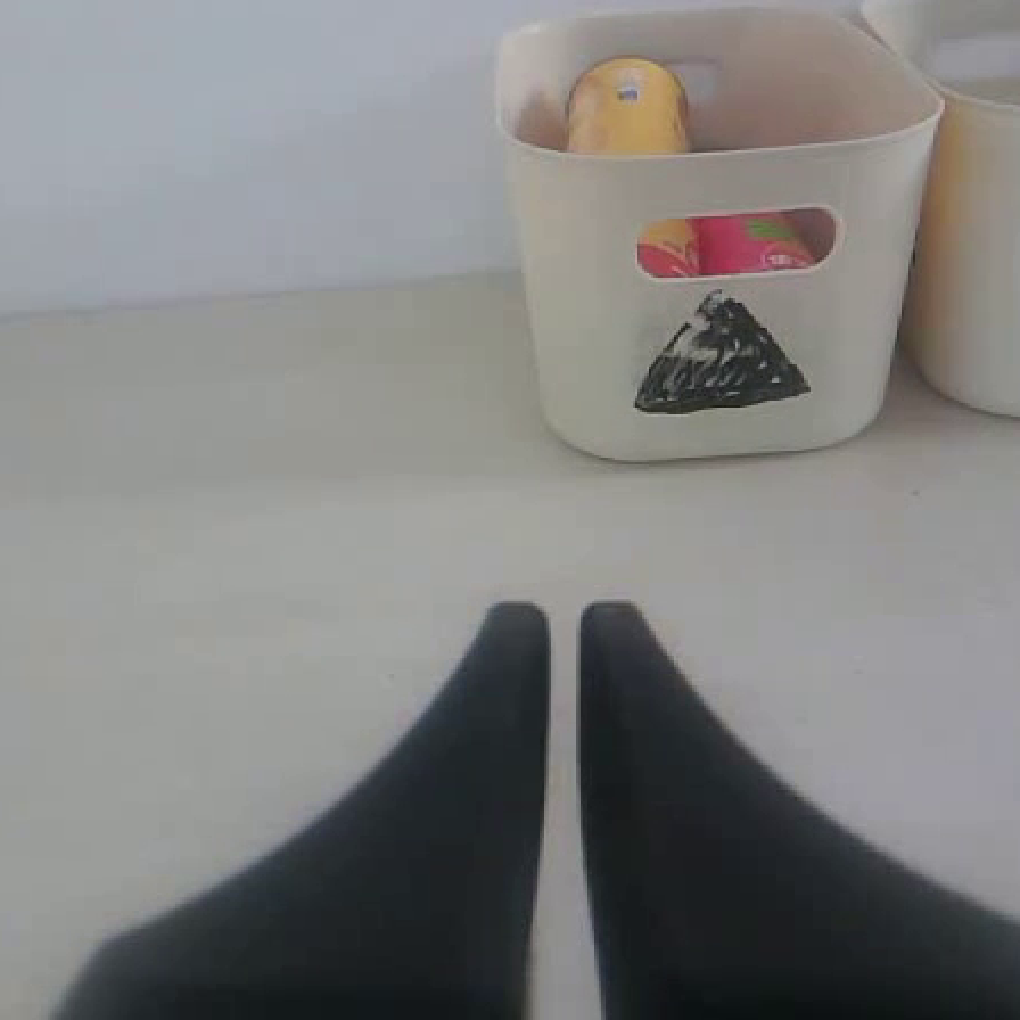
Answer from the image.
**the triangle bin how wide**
Approx. 16.1 cm.

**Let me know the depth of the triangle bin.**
Approx. 47.5 cm.

